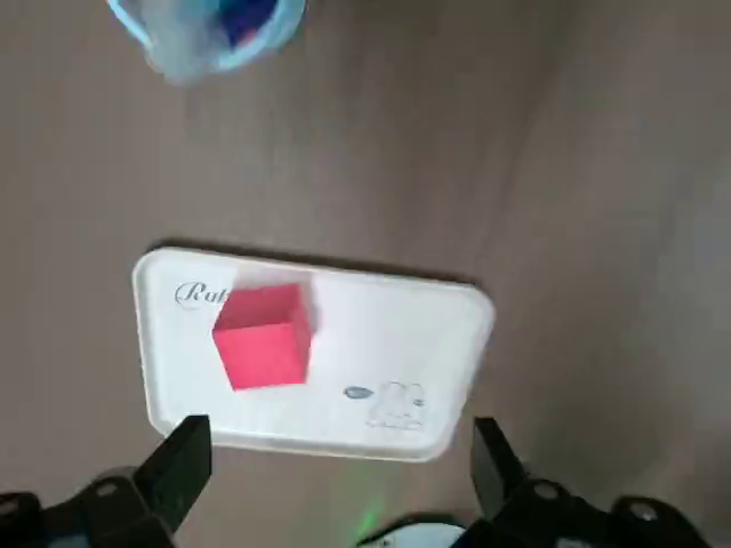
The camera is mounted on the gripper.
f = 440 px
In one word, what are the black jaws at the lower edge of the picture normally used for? Gripping
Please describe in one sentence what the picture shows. A pinkish-red block rests on a white rectangular tray with printed designs, on a brownish-grey surface, with black gripper fingers at the lower edge and part of a light blue-rimmed container at the top.
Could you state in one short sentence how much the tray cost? The price of the tray cannot be determined from the photo.
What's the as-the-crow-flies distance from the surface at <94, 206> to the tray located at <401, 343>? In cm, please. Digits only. 28.9
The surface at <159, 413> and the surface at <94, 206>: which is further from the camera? surface at <159, 413>
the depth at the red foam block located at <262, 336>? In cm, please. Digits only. 34.6
